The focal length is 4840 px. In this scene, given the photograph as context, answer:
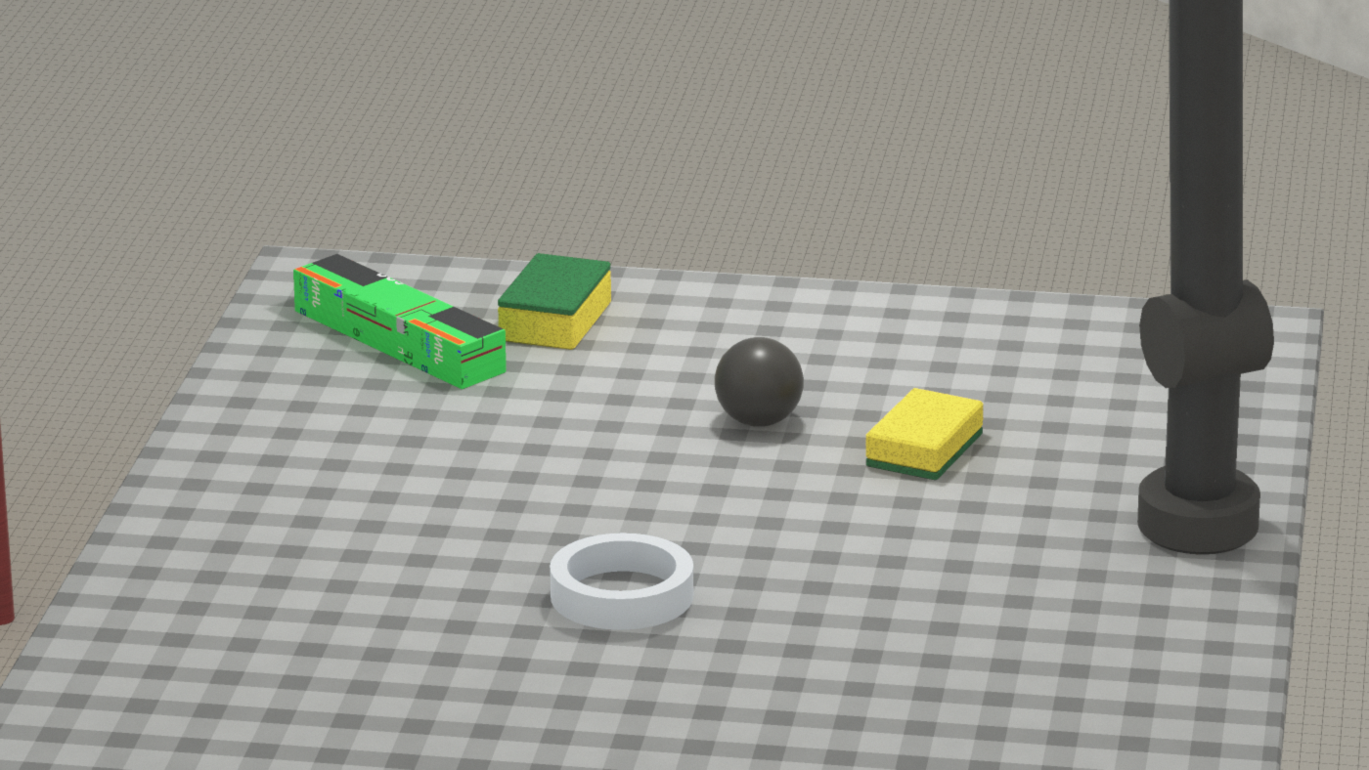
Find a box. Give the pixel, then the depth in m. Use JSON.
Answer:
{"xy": [400, 320], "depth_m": 3.708}

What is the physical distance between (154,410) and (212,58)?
41.94 inches

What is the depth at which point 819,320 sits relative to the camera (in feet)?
12.426

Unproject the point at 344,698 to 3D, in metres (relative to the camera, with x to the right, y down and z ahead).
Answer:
(-0.227, 0.210, 3.239)

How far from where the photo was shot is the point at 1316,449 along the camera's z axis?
17.123ft

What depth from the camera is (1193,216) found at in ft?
10.952

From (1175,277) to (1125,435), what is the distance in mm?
258

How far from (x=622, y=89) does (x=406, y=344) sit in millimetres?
2494

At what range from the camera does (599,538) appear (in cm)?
339.7

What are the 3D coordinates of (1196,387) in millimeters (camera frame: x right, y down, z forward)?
(358, 2, 3384)

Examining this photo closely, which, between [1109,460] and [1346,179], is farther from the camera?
[1346,179]

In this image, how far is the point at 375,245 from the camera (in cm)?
572.9

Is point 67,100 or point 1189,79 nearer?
point 1189,79

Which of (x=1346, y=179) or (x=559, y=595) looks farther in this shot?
(x=1346, y=179)

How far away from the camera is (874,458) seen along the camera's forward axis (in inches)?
139.63

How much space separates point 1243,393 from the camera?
12.020ft

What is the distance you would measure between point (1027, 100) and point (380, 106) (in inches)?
32.23

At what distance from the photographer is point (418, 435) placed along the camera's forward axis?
3605 mm
